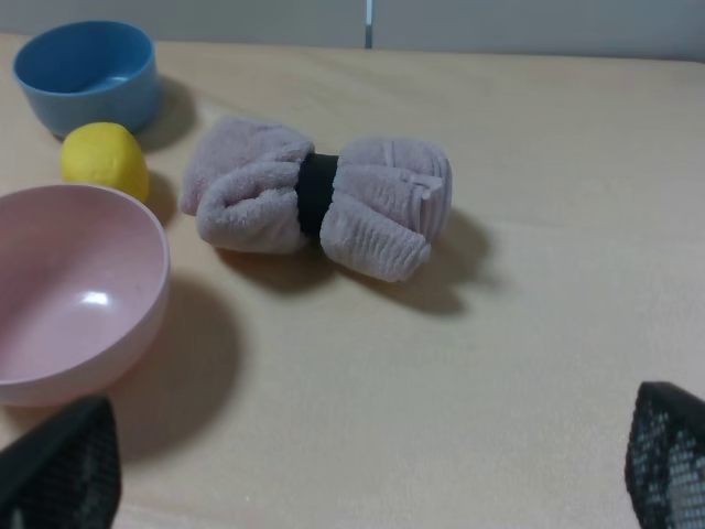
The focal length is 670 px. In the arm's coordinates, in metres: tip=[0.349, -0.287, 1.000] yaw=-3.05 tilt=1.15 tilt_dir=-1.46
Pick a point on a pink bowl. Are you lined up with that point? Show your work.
Pink bowl: pixel (84, 250)
Spot straight below the gripper: below the picture
Offset right in the picture ≈ -0.186 m
Offset up in the picture ≈ 0.265 m
Picture right, in the arm's axes = (cos(yaw), sin(yaw)) = (cos(-3.05), sin(-3.05)) = (-0.996, -0.091)
Picture up, in the arm's axes = (-sin(yaw), cos(yaw)) = (0.091, -0.996)
Move = offset right * picture right + offset up * picture up = -0.186 * (-0.996, -0.091) + 0.265 * (0.091, -0.996) = (0.209, -0.247) m
Target = tip + move = (0.349, -0.287) + (0.209, -0.247) = (0.558, -0.534) m
Length of the move = sqrt(0.209^2 + (-0.247)^2) = 0.324 m
Lined up (within 0.02 m)? 0.324 >= 0.02, so no
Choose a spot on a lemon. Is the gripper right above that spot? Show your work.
Lemon: pixel (101, 154)
Spot straight below the gripper: below the picture
Offset right in the picture ≈ -0.179 m
Offset up in the picture ≈ 0.331 m
Picture right, in the arm's axes = (cos(yaw), sin(yaw)) = (cos(-3.05), sin(-3.05)) = (-0.996, -0.091)
Picture up, in the arm's axes = (-sin(yaw), cos(yaw)) = (0.091, -0.996)
Move = offset right * picture right + offset up * picture up = -0.179 * (-0.996, -0.091) + 0.331 * (0.091, -0.996) = (0.208, -0.313) m
Target = tip + move = (0.349, -0.287) + (0.208, -0.313) = (0.557, -0.600) m
Length of the move = sqrt(0.208^2 + (-0.313)^2) = 0.376 m
Lined up (within 0.02 m)? 0.376 >= 0.02, so no
